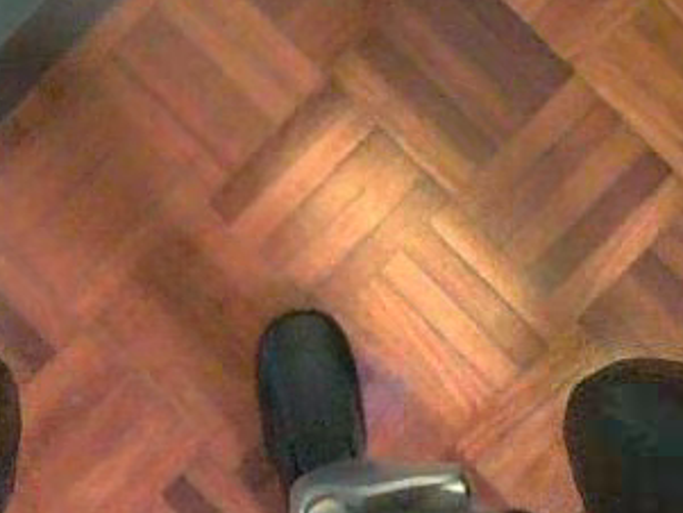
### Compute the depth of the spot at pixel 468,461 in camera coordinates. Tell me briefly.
Close to 0.657 m.

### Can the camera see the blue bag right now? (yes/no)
No

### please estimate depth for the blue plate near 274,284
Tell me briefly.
I can't find the blue plate in this picture.

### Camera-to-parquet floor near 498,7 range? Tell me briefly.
Depth: 0.671 m.

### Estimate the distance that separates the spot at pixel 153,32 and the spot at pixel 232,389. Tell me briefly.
It comes to 0.254 m.

